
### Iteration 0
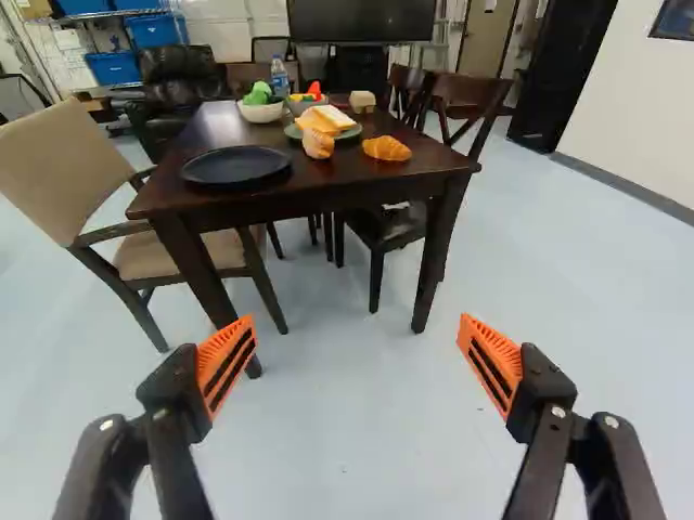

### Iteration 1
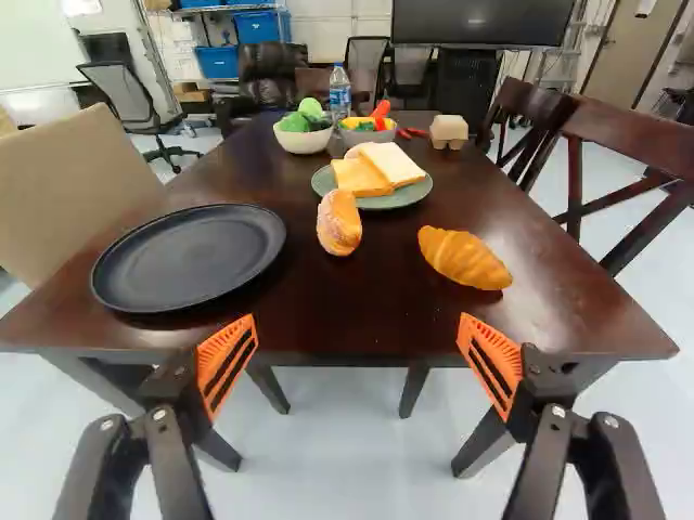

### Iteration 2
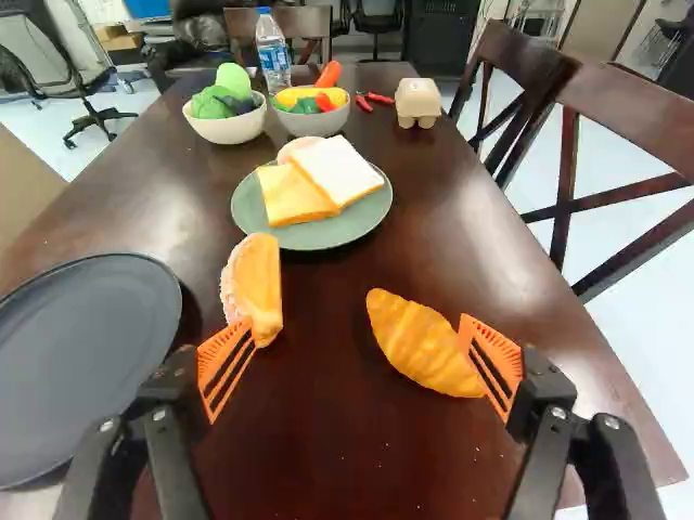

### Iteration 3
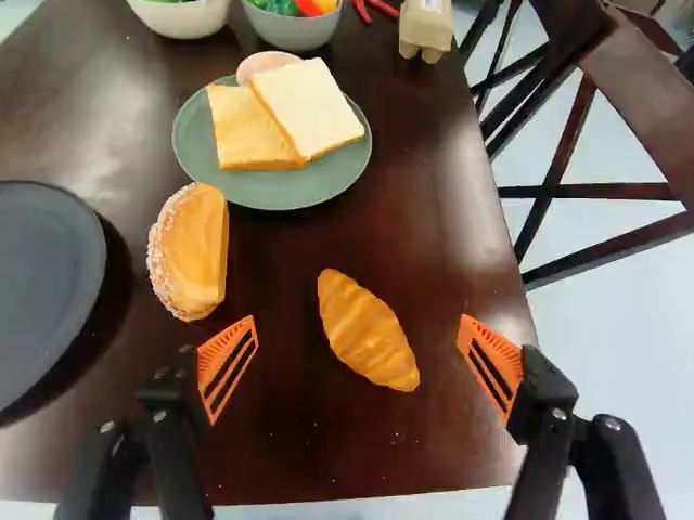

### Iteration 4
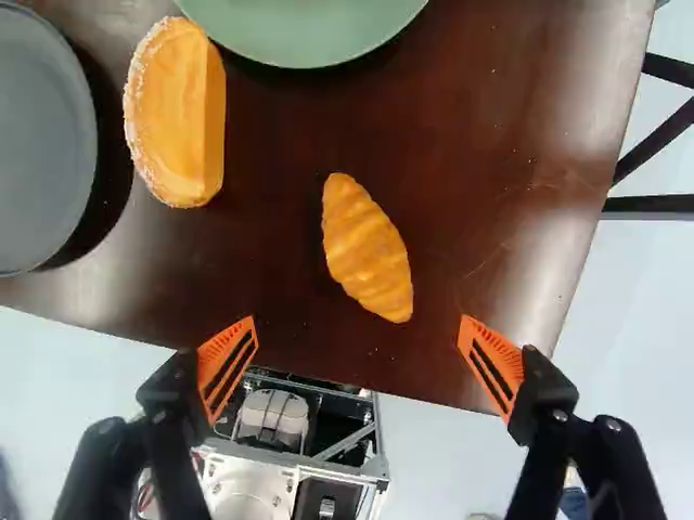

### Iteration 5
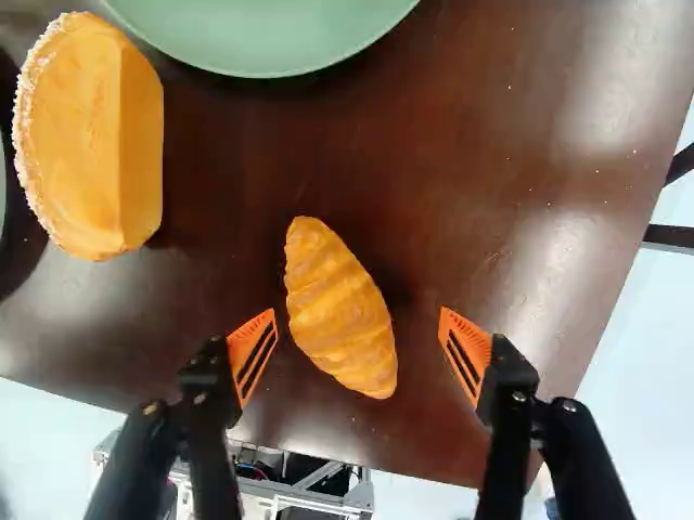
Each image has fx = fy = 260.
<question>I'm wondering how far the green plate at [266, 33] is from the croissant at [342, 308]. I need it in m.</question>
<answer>0.18 metres</answer>
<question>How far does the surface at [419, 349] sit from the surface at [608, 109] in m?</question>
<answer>0.22 metres</answer>
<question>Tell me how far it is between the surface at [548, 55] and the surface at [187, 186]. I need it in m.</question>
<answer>0.27 metres</answer>
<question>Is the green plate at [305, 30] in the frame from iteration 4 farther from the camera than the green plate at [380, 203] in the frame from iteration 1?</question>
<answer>no</answer>
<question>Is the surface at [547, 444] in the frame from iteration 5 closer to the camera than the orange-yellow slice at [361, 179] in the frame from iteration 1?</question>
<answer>yes</answer>
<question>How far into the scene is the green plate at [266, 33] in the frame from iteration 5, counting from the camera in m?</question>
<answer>0.16 metres</answer>
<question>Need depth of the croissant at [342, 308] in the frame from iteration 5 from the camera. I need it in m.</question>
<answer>0.16 metres</answer>
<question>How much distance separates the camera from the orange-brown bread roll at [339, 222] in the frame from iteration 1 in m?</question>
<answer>0.36 metres</answer>
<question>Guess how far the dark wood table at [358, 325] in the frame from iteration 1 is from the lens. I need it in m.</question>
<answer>0.29 metres</answer>
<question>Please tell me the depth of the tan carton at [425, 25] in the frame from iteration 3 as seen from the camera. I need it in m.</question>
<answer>0.43 metres</answer>
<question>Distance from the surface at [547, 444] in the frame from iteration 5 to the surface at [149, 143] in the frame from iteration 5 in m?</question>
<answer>0.27 metres</answer>
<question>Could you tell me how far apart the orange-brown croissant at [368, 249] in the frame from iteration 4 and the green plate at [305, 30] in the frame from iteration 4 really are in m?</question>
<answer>0.20 metres</answer>
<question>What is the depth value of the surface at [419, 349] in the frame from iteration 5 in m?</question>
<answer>0.21 metres</answer>
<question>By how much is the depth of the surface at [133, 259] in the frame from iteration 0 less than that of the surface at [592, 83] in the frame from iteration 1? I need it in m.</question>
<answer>2.76 metres</answer>
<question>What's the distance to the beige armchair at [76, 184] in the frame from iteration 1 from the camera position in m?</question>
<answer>0.62 metres</answer>
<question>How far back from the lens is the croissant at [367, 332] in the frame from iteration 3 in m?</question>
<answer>0.23 metres</answer>
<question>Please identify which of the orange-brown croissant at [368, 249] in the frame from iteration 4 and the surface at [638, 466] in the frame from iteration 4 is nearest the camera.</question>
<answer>the surface at [638, 466] in the frame from iteration 4</answer>
